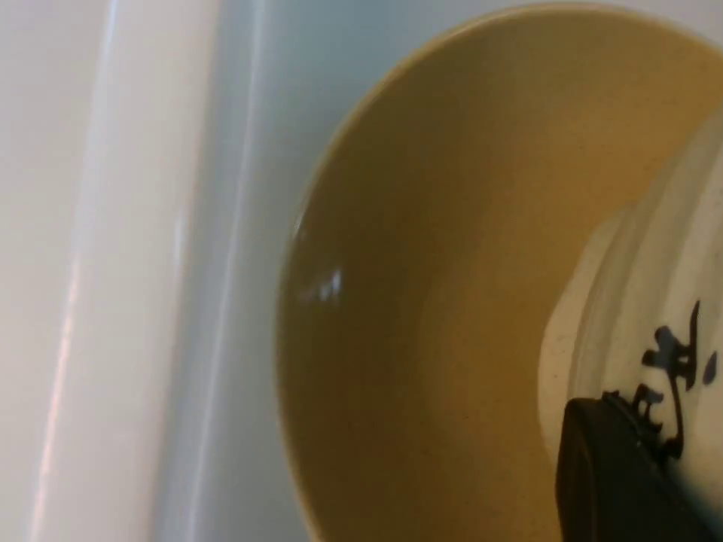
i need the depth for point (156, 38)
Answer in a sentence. The photo places point (156, 38) at a depth of 283 millimetres.
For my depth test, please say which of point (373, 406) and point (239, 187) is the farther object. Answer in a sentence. Of point (373, 406) and point (239, 187), the more remote from the camera is point (239, 187).
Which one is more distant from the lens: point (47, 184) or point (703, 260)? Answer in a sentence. Of point (47, 184) and point (703, 260), the one with the larger depth is point (47, 184).
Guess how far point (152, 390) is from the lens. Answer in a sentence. In this image, the depth of point (152, 390) is roughly 261 millimetres.
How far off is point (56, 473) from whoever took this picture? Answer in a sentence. Along the camera's viewing axis, point (56, 473) is 251 millimetres out.
